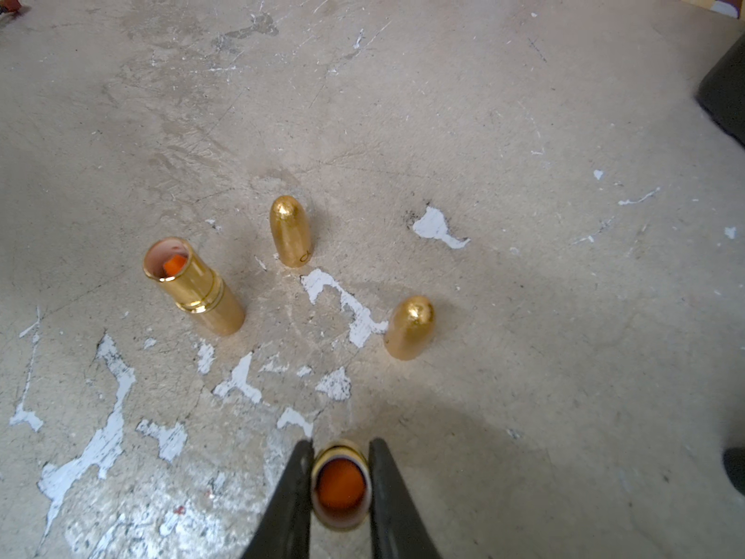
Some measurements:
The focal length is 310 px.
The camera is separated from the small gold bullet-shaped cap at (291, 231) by 14.6 centimeters.
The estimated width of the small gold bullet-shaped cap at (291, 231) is 1.8 centimeters.
